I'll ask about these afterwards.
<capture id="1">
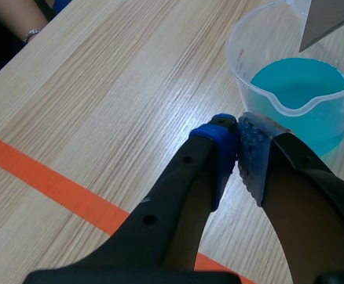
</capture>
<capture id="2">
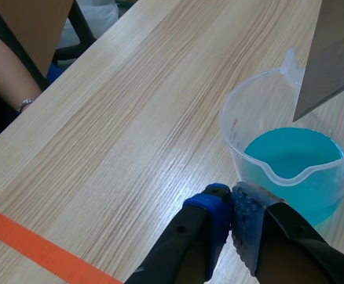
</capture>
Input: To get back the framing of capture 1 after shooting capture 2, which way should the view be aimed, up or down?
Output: down
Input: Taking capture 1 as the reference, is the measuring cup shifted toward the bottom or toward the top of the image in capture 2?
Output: toward the bottom
